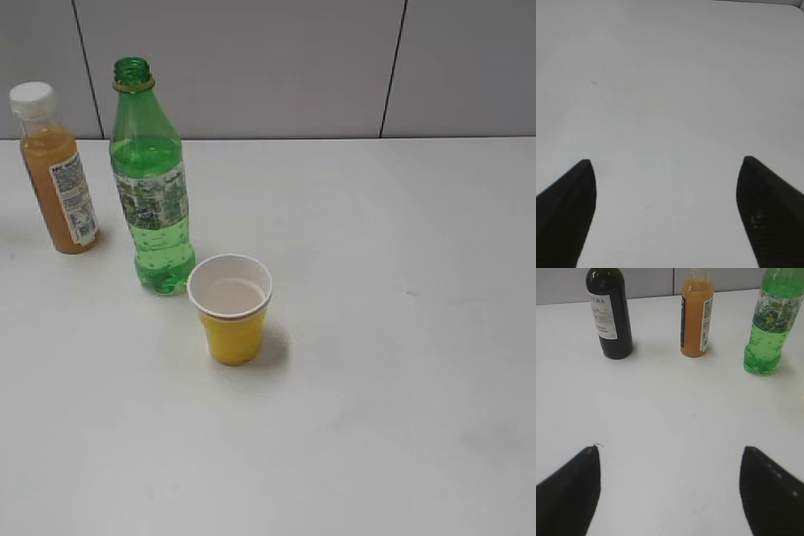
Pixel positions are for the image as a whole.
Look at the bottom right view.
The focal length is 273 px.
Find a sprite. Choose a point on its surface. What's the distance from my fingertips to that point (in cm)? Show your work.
Where the fingertips would meet: pixel (669, 468), depth ≈ 12.0 cm
Sprite: pixel (771, 323), depth ≈ 38.2 cm
Forward = object depth − fingertip depth = 38.2 − 12.0 = 26.2 cm
Right of the fingertips ≈ 14.6 cm
Down from the fingertips ≈ -13.0 cm
Distance = √(forward² + right² + down²) = √(26.2² + 14.6² + (-13.0)²) = 32.7 cm
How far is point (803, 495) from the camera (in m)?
0.080
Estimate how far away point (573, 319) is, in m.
0.605
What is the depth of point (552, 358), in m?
0.515
